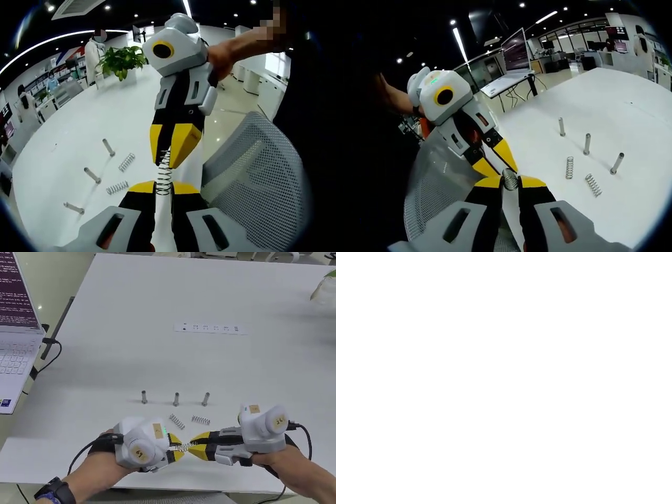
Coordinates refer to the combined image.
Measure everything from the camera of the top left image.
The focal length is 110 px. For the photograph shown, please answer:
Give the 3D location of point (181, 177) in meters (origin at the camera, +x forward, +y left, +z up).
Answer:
(0.226, -0.035, -0.100)

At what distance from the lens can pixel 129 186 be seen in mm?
213

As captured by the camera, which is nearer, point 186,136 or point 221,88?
point 186,136

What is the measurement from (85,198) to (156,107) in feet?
0.865

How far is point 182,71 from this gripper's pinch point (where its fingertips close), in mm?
144

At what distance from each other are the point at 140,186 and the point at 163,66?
14.9 centimetres

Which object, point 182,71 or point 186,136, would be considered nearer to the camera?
point 186,136

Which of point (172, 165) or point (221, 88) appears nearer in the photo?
point (172, 165)

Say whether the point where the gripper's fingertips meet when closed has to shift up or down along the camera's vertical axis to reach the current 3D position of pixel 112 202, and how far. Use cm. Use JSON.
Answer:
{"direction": "down", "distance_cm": 9.3}

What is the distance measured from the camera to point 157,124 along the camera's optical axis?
0.437ft

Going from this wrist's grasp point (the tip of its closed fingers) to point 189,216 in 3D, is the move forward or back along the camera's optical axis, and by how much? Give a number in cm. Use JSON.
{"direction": "back", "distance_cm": 6.6}

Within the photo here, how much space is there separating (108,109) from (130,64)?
38.8 centimetres

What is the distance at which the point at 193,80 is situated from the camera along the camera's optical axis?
4.76 inches

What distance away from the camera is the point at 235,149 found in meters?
0.173

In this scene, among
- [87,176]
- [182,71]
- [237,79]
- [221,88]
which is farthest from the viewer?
[237,79]

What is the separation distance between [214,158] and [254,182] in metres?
0.106

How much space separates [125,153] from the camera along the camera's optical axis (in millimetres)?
284

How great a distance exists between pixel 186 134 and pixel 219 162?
0.501 feet

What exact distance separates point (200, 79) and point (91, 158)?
13.24 inches

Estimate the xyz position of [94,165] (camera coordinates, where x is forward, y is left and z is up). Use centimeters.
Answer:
(25.2, 19.5, -9.6)

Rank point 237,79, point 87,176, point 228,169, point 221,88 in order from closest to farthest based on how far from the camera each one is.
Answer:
point 228,169
point 87,176
point 221,88
point 237,79

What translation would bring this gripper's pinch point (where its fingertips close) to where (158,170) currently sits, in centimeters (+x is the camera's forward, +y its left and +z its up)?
(12.6, 1.9, -3.2)

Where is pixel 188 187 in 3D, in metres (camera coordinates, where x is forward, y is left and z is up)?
(0.087, -0.020, -0.050)

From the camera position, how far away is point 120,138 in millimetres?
330

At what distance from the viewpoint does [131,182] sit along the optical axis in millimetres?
220

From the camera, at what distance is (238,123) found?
159.2cm

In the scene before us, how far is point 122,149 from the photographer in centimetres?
29.4
